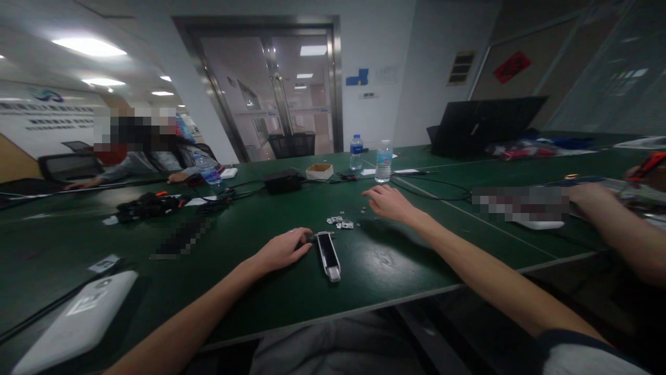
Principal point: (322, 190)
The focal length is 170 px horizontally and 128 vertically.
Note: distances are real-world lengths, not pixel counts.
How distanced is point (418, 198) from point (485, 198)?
17.2cm

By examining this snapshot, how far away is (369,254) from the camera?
1.123 ft

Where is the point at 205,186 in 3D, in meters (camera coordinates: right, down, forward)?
(-0.637, -0.029, 0.900)

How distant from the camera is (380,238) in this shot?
0.38 m

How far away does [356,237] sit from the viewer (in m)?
0.39

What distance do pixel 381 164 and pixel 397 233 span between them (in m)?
0.37

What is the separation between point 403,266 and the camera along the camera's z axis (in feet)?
1.03

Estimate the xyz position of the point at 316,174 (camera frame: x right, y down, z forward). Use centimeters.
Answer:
(-2.6, -9.7, 75.2)

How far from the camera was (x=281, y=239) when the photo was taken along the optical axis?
1.109ft

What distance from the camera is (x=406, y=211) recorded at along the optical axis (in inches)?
13.63

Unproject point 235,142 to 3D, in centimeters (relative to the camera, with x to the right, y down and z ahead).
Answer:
(-138.5, -100.6, 263.5)

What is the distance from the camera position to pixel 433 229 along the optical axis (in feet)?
1.02

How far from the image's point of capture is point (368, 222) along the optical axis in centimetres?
44.3

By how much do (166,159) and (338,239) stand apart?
1473mm

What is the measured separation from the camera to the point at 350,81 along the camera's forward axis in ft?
7.71
